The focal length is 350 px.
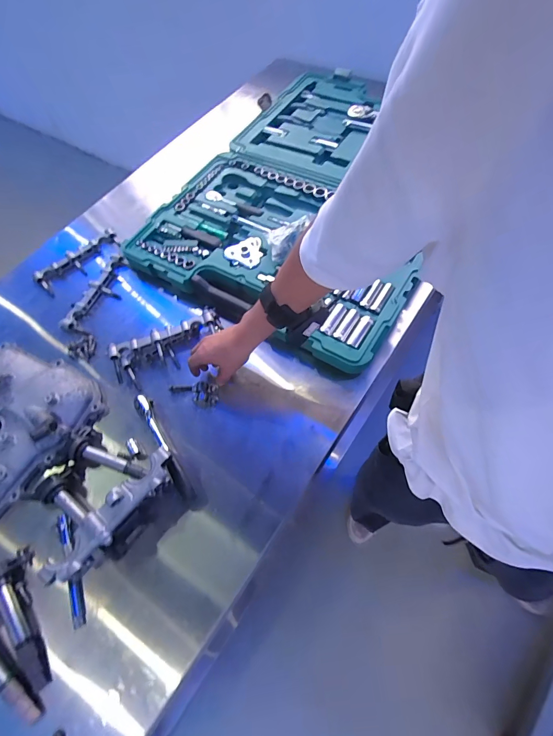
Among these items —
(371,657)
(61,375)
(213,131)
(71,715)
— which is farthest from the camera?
(371,657)

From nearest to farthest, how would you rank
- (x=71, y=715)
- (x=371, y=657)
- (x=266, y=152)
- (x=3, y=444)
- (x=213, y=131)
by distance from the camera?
(x=71, y=715) < (x=3, y=444) < (x=266, y=152) < (x=213, y=131) < (x=371, y=657)

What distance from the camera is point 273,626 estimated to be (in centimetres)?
123.5

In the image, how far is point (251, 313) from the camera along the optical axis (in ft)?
1.600

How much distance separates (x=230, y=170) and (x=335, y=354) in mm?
537

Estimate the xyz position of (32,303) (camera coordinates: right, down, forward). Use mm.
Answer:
(-510, -135, 740)

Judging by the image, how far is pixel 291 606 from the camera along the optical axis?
1.264 meters

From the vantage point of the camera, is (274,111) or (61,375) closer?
(61,375)

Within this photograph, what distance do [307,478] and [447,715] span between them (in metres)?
1.089

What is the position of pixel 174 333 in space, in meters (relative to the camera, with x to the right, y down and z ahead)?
(-0.184, -0.063, 0.640)

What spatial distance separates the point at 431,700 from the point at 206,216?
1506 mm

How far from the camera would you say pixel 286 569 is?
1.306 meters

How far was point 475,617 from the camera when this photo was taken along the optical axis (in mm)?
1148

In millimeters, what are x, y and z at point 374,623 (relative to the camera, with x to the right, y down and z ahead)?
(341, 891, 1231)

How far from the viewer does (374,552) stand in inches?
50.77

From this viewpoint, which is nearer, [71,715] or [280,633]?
[71,715]

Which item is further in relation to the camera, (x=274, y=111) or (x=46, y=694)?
(x=274, y=111)

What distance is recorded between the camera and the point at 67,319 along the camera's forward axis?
0.690 m

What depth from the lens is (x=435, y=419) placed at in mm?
350

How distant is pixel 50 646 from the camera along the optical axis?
462 millimetres

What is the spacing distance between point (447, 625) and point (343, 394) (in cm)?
108.3

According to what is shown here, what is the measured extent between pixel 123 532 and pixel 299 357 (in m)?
0.379

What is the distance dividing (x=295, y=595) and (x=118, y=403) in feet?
3.503
